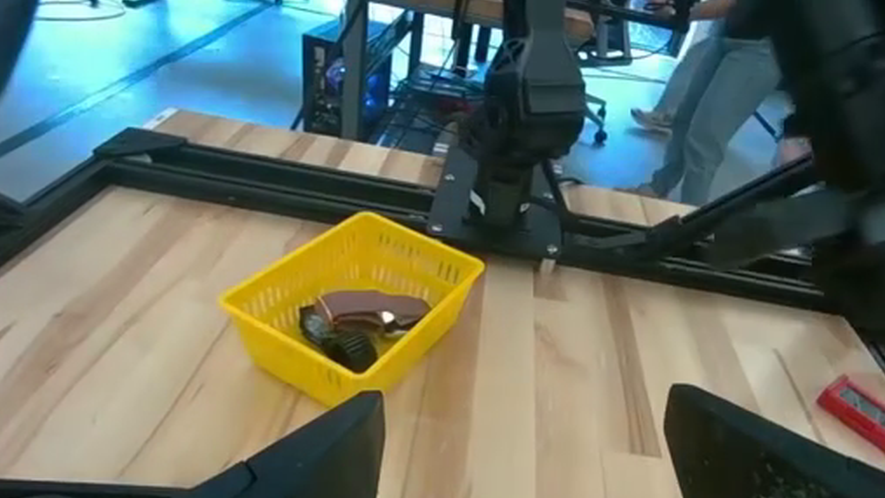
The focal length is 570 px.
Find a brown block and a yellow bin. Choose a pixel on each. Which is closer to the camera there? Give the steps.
Brown block: at (363, 314), depth ≈ 38.6 cm
Yellow bin: at (425, 255), depth ≈ 43.7 cm
Depths: 38.6 < 43.7
Closer: brown block
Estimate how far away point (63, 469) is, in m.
0.302
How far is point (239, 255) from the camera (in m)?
0.473
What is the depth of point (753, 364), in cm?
47.3
